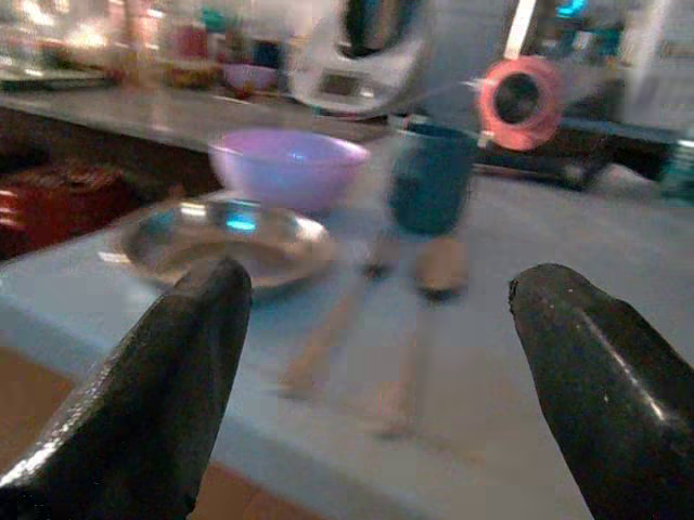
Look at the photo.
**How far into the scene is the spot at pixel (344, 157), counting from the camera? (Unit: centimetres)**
45.5 centimetres.

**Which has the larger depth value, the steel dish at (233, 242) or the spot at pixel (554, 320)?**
The steel dish at (233, 242).

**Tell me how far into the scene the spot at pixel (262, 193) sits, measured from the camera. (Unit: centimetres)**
37.8 centimetres.

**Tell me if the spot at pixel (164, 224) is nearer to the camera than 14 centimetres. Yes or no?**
No.

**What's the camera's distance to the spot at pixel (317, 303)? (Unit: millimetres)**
278 millimetres.

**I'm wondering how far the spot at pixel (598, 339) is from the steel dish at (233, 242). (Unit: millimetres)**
293 millimetres.

